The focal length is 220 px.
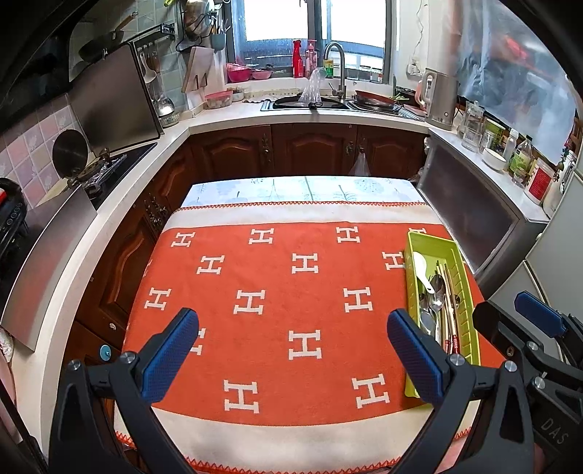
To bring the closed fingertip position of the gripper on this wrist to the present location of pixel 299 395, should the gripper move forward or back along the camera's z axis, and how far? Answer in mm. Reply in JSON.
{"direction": "forward", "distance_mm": 114}

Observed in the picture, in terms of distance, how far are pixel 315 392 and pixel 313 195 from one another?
1.423 ft

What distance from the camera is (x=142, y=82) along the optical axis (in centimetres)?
49.8

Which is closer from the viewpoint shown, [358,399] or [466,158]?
[358,399]

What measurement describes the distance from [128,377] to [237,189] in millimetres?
562

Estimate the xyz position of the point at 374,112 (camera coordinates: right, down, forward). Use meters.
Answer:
(0.385, -0.617, 0.845)

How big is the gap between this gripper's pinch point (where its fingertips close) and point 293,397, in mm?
196

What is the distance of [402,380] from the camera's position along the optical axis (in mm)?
245

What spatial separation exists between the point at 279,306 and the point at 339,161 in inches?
31.00

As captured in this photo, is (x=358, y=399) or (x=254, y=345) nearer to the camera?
(x=358, y=399)

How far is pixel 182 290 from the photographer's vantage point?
355 mm

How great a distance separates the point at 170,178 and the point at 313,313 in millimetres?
676

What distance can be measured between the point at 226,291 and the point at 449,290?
391mm

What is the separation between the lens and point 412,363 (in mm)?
76

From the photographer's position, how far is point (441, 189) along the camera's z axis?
0.780m

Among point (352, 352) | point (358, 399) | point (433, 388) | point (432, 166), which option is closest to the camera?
point (433, 388)

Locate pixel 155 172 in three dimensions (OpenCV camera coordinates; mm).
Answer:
(-404, -223, 557)

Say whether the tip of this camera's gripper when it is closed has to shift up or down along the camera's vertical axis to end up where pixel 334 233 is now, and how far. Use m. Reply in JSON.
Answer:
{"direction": "up", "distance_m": 0.060}

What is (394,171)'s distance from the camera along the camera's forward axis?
0.961 m

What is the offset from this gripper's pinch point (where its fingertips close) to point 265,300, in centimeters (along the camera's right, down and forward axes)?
(-3.9, 5.0, 21.5)

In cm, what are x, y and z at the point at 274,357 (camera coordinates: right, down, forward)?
(-2.2, 15.3, 28.2)

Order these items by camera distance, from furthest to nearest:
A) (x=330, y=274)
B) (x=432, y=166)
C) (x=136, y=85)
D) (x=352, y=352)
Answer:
(x=432, y=166), (x=136, y=85), (x=330, y=274), (x=352, y=352)

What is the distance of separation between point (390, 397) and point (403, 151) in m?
0.998

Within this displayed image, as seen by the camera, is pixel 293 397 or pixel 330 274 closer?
pixel 293 397

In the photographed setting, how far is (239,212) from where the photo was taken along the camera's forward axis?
1.626ft

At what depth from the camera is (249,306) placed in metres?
0.337

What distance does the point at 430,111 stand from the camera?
2.544ft
